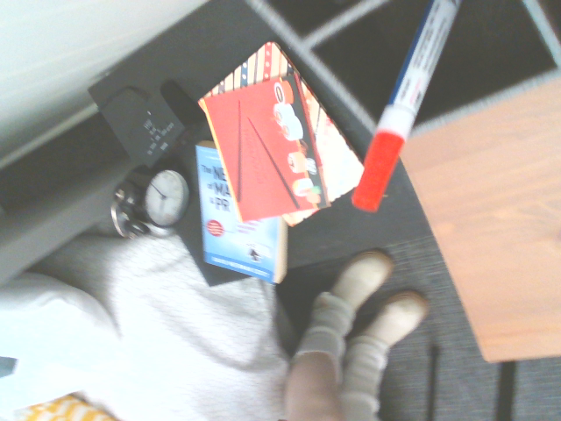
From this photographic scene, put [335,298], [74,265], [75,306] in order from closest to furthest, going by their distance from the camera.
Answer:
[75,306], [74,265], [335,298]

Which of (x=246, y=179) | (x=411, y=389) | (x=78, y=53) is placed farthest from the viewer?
(x=411, y=389)

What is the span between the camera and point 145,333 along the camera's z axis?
100.9 cm

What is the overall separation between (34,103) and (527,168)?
680 mm

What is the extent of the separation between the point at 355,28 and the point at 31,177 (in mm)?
1599

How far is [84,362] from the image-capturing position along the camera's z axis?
1.007m

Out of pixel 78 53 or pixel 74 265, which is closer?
pixel 78 53

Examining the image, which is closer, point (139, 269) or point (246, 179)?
point (246, 179)

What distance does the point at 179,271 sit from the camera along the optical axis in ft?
3.121

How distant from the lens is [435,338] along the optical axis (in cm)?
133.5

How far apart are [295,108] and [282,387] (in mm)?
619

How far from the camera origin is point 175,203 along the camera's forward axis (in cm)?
79.6

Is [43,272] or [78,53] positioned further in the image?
[43,272]

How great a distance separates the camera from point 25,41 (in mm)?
418

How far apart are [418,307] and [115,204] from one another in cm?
80.5

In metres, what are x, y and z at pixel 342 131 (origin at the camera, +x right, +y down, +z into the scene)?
(0.075, -0.092, 0.656)

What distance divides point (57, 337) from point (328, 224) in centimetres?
51.8

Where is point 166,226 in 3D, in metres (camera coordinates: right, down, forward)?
(-0.172, 0.031, 0.790)

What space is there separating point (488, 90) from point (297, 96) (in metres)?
0.398

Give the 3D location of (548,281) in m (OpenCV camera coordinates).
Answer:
(0.177, 0.051, 0.356)

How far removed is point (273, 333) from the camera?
3.438ft

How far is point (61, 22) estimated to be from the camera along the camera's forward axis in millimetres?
417

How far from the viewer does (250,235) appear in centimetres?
78.0
